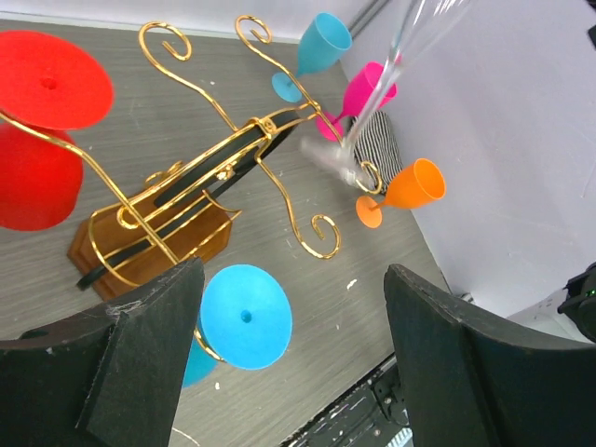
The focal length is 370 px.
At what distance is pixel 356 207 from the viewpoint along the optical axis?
0.771 meters

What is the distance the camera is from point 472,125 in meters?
0.781

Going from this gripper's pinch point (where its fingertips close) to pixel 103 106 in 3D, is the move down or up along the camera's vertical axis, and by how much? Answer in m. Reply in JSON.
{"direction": "up", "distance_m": 0.098}

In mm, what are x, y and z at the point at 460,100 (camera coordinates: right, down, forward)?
(352, -272, 786)

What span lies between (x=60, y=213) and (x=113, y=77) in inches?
12.85

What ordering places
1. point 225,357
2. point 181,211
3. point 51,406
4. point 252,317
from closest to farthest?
point 51,406, point 225,357, point 252,317, point 181,211

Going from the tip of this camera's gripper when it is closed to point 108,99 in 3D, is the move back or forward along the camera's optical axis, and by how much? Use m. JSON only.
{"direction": "forward", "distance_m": 0.101}

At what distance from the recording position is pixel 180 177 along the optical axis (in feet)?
0.899

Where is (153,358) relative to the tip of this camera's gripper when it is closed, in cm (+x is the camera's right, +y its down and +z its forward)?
(-3.7, 1.9, -5.1)

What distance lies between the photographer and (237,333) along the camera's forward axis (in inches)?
9.94

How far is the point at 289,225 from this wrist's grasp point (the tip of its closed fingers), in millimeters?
509

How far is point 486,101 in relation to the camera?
0.748m

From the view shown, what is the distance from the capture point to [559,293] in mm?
460

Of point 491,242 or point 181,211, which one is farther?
point 491,242

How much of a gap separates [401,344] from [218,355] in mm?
151

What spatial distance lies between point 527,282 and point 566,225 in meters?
0.151

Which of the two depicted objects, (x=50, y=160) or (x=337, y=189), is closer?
(x=50, y=160)

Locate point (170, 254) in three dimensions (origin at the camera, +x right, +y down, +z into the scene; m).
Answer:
(-0.087, 0.020, 0.248)

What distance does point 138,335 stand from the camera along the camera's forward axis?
89 mm

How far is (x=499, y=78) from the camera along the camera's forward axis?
720 mm

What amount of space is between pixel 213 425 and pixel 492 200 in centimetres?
69.7

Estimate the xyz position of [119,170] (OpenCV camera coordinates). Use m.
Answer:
(-0.257, -0.078, 0.522)

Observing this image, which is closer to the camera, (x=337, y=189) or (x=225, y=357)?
(x=225, y=357)

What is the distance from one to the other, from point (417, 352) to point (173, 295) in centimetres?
7.6

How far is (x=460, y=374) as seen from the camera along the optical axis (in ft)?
0.264

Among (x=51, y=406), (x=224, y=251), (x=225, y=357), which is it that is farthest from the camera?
(x=224, y=251)

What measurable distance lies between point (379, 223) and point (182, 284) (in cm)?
70.6
